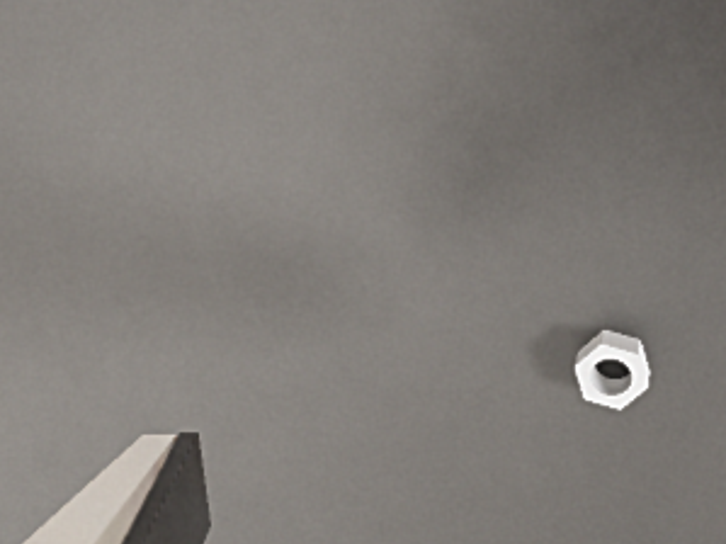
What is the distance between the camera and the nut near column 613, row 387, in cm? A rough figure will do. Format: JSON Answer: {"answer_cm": 18}
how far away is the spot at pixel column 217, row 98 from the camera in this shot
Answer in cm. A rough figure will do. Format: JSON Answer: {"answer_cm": 18}
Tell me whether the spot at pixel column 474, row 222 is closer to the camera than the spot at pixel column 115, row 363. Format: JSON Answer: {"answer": true}
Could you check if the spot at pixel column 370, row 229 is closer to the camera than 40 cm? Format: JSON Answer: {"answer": true}
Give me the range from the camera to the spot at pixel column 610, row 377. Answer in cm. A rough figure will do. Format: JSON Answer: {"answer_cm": 18}
